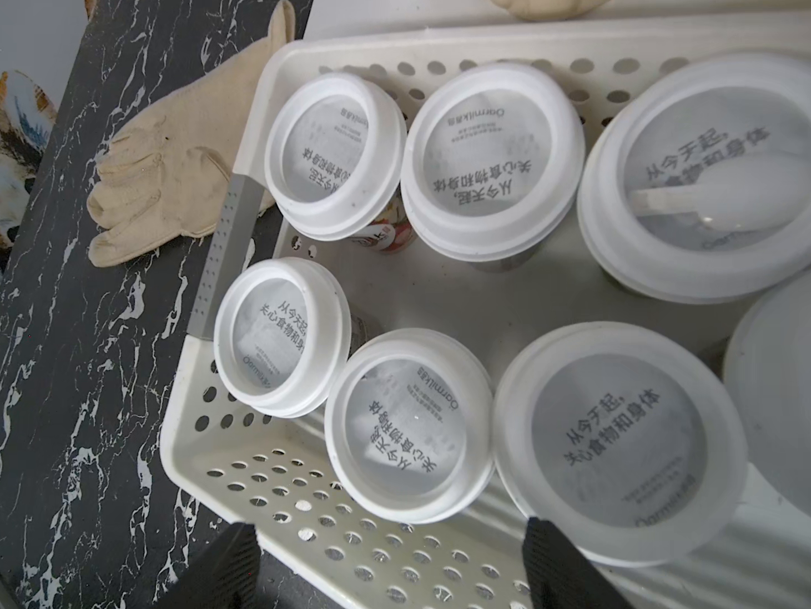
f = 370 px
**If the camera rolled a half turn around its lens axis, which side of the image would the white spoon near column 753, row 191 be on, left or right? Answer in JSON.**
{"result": "left"}

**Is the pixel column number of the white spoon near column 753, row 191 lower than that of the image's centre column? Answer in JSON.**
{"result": "no"}

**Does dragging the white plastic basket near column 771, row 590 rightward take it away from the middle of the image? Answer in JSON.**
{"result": "yes"}

